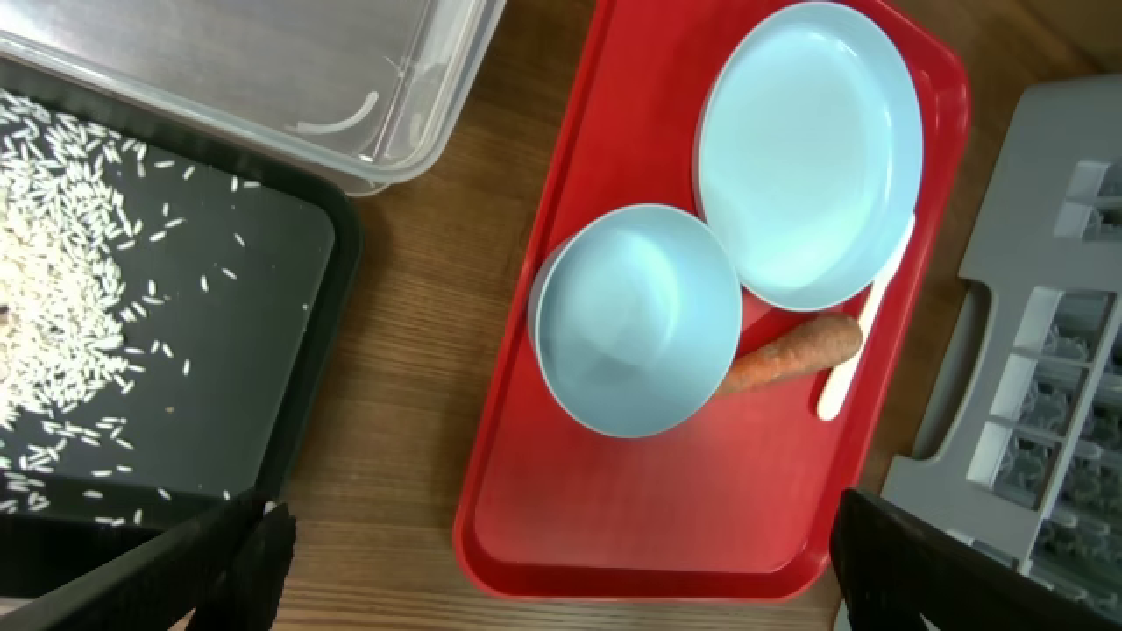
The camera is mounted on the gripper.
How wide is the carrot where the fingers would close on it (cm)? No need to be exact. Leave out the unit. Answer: 3
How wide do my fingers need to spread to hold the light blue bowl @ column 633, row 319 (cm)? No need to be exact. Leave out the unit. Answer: 11
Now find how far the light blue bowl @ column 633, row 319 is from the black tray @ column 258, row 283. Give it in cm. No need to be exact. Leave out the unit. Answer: 20
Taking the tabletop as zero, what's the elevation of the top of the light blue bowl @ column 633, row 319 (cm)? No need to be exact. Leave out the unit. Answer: 5
